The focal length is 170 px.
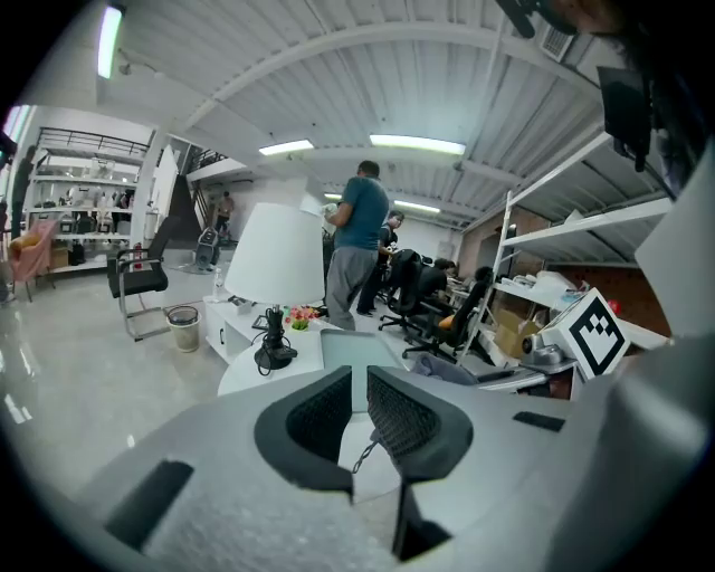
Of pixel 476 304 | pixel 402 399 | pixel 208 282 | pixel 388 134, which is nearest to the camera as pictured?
pixel 402 399

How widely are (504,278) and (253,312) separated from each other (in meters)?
1.954

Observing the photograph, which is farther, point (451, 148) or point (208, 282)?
point (208, 282)

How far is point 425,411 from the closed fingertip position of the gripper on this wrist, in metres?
0.059

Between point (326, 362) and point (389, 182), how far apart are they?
4.289 meters

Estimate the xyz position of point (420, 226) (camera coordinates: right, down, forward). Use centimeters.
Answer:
(182.7, -167.6, 460.1)

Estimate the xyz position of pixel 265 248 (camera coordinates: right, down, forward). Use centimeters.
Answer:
(-14.9, -5.7, 25.1)

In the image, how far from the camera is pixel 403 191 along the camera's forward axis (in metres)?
3.941

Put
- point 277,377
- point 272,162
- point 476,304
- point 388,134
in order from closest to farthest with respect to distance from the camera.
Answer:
1. point 277,377
2. point 476,304
3. point 388,134
4. point 272,162

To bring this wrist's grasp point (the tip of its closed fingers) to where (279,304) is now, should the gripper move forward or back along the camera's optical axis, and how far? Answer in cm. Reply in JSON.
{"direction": "forward", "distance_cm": 14.5}

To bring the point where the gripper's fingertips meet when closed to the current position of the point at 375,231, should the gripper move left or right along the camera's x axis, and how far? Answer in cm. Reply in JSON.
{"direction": "right", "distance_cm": 12.5}

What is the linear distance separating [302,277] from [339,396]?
22.7cm

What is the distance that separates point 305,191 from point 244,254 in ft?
16.236

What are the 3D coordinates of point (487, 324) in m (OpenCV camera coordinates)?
(1.250, 0.390, 1.373)

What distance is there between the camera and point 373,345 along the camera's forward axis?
1.899 feet

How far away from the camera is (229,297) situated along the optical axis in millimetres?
1065

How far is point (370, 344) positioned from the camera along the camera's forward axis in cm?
57.8

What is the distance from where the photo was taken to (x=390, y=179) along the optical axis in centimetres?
351.8

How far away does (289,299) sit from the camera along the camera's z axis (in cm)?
26.5

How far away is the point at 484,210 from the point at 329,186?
4.351m

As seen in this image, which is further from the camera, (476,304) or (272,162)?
(272,162)

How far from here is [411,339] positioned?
6.725 ft

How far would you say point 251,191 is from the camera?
449.0 centimetres

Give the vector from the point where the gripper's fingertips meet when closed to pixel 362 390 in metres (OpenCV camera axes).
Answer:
(0.004, 0.197, 0.250)

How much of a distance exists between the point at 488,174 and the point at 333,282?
112.28 inches

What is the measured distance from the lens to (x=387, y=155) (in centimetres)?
248.7

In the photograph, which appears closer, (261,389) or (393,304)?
(261,389)
